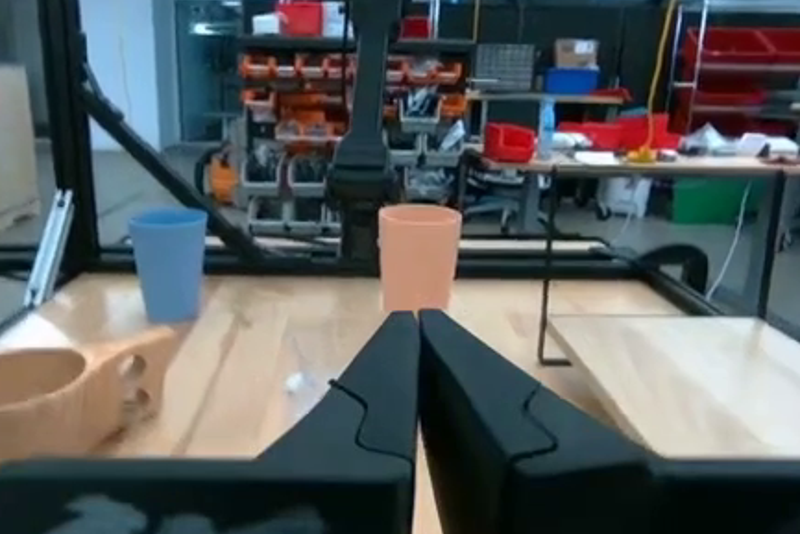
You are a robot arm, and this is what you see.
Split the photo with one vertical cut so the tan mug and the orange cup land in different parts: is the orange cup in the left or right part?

Right.

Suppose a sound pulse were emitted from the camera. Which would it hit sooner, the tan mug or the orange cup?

The tan mug.

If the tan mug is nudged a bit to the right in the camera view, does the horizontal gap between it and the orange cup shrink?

Yes.

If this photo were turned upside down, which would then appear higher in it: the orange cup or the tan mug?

The tan mug.

